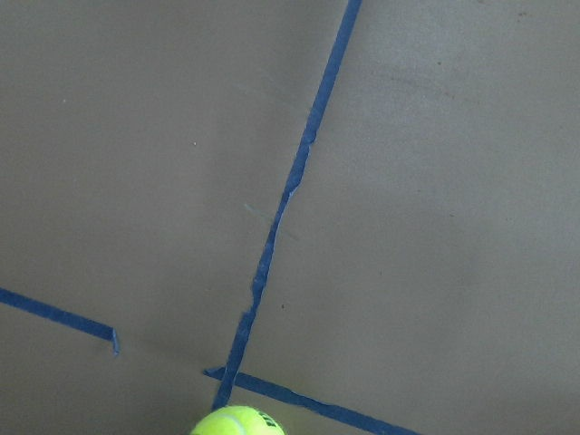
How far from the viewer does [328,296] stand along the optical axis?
11.93 inches

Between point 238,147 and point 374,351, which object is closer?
point 374,351

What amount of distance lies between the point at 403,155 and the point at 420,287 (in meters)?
0.098

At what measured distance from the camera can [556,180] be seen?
304mm

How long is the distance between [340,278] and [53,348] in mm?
218

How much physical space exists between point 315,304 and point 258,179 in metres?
0.102

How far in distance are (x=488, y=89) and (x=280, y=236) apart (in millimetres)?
191

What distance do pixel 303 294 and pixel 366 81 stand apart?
168mm

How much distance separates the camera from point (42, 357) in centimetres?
30.8

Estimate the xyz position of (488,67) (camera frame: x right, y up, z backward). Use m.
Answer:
(0.149, 0.112, -0.317)

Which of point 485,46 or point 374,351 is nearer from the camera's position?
point 374,351

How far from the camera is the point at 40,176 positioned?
0.325 m

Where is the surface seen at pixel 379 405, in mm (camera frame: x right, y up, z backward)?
(61, -132, -292)

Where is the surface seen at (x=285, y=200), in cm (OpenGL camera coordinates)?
(-0.4, 1.1, -31.3)

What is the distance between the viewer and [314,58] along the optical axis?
324 mm

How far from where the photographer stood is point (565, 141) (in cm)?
30.7

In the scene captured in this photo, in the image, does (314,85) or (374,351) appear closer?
(374,351)

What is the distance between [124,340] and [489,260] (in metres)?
0.271

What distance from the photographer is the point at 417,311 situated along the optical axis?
299 mm

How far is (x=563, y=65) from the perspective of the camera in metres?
0.314

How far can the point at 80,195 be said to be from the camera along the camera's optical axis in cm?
32.1
